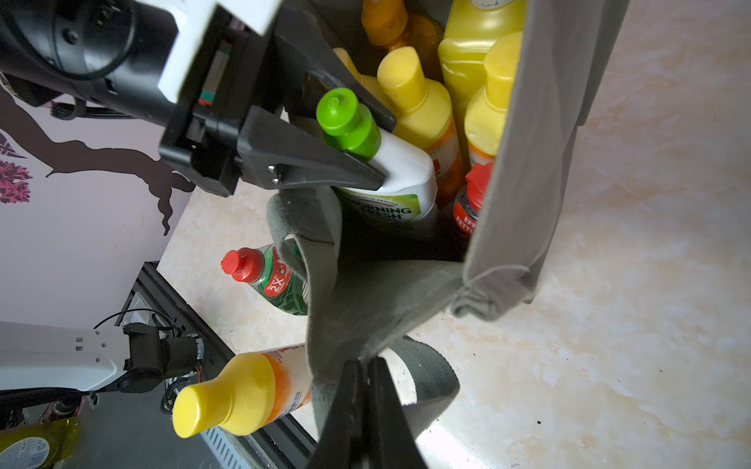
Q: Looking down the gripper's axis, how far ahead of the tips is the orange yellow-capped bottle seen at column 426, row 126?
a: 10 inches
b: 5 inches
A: b
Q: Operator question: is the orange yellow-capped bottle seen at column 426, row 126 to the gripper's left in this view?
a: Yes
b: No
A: b
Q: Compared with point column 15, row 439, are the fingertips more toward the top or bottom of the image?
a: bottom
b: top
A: b
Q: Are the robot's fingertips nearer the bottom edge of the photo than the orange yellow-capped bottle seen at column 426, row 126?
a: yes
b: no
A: a
